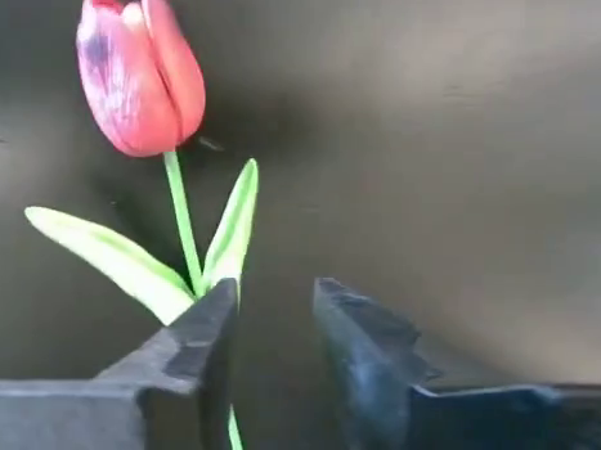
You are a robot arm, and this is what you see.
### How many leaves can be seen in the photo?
There are two leaves.

### How far are the tips of the gripper jaws from the dark red tulip @ (140, 71) (inches)? Leave out the unit.
2.7

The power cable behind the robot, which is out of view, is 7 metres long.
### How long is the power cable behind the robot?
The power cable is 7 metres long.

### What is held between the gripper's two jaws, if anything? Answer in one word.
Nothing

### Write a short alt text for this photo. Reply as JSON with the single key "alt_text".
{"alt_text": "A pinkish-red tulip with a green stem lying on a dark surface, seen from above a dark gripper"}

